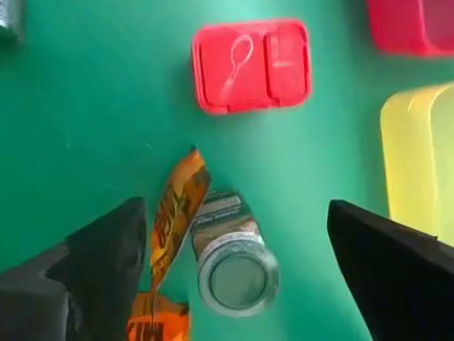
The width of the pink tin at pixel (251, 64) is 0.066 meters.
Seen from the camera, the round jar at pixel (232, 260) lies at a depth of 0.177 meters.
